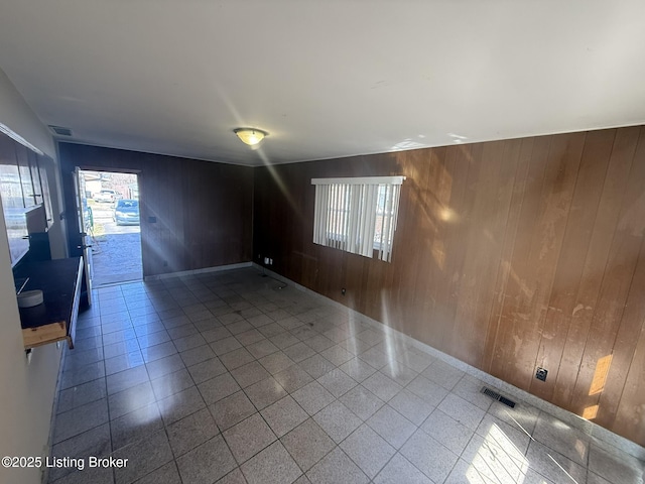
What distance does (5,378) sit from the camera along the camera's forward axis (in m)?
1.03

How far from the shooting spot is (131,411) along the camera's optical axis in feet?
6.50

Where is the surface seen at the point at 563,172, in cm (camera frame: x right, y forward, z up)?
(193, 201, 55)

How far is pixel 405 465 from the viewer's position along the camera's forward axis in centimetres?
170

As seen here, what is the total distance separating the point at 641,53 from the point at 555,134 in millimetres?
1230

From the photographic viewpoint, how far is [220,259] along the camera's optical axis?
5633mm

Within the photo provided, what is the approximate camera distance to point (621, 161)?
179 cm

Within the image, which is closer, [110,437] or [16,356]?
[16,356]

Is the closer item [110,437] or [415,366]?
[110,437]

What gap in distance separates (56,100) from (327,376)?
10.6ft

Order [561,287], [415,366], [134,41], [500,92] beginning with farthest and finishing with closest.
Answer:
[415,366], [561,287], [500,92], [134,41]

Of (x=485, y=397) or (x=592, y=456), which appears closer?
(x=592, y=456)

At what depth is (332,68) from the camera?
124 cm

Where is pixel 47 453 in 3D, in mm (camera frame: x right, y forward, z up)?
(-1729, 1585, -1329)

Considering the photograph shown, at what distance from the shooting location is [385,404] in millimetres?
2205

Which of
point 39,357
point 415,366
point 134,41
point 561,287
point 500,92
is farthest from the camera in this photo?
point 415,366

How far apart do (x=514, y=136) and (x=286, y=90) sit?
1992 mm

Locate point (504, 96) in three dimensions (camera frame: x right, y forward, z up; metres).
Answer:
(1.03, 1.43, 0.83)

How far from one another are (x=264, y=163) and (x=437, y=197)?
364 centimetres

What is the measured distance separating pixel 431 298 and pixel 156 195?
4.88 metres

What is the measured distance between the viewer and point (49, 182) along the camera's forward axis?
283cm

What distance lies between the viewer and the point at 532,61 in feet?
3.53

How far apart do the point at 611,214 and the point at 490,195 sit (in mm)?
793
